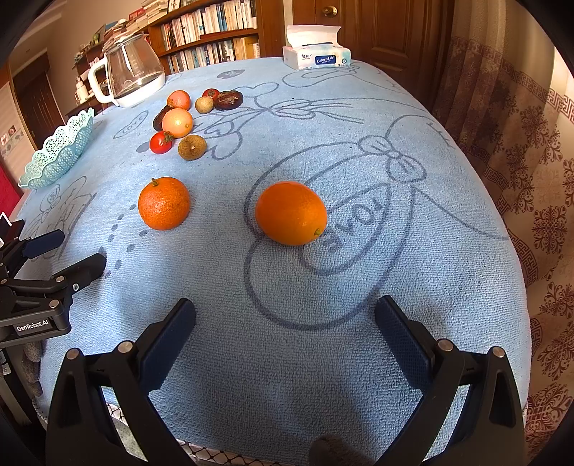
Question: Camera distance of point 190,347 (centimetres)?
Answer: About 9.7 centimetres

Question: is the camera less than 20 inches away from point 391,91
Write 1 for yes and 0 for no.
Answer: 1

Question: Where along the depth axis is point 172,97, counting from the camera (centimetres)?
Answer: About 24.7 centimetres

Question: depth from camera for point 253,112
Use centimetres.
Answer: About 24.1 centimetres

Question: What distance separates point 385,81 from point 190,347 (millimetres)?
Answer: About 488 millimetres

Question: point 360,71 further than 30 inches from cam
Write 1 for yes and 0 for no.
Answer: 0

